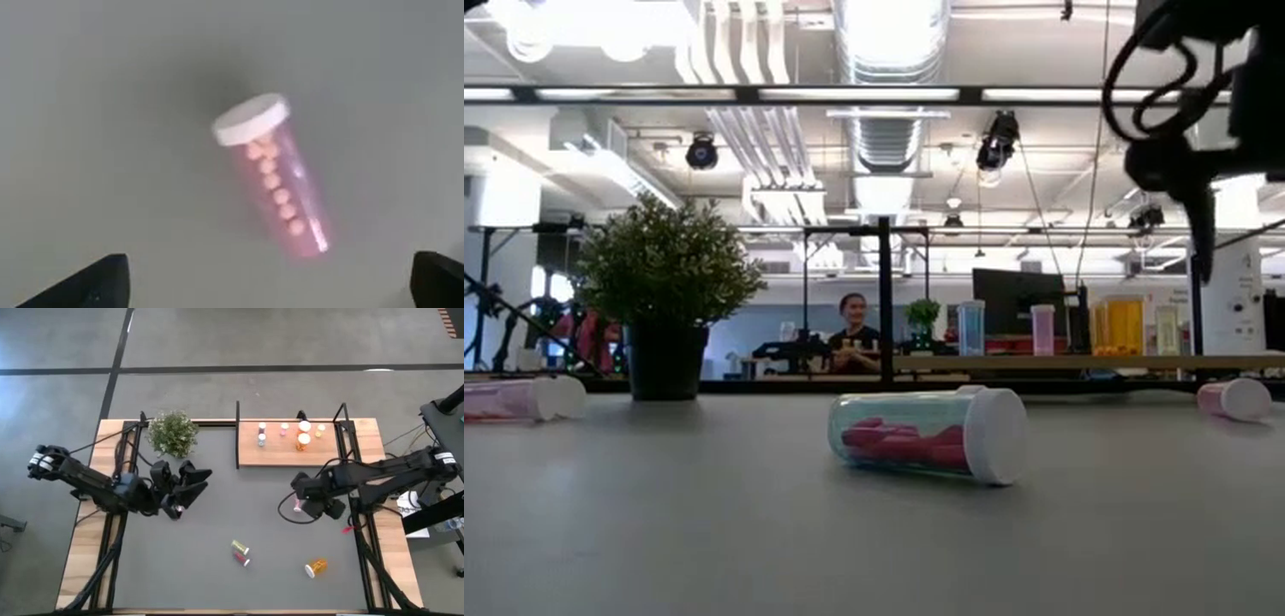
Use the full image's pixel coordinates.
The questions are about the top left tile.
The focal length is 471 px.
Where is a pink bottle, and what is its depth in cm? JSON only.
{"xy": [274, 175], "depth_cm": 17.7}
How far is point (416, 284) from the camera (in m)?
0.108
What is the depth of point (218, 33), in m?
0.163
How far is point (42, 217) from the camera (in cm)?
16.8
